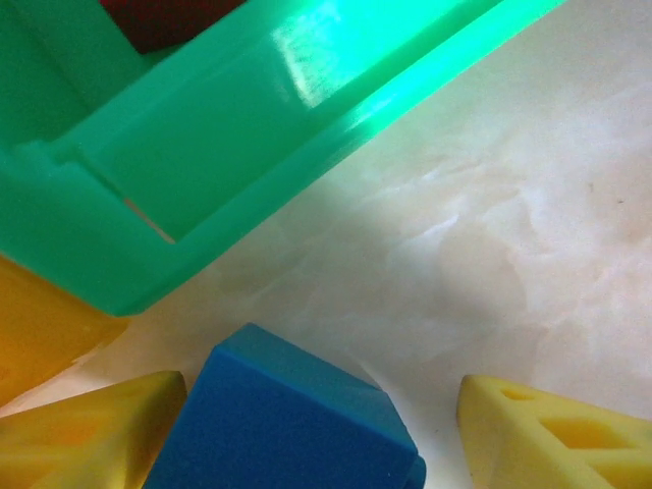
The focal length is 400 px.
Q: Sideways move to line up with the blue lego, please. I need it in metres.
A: left 0.008
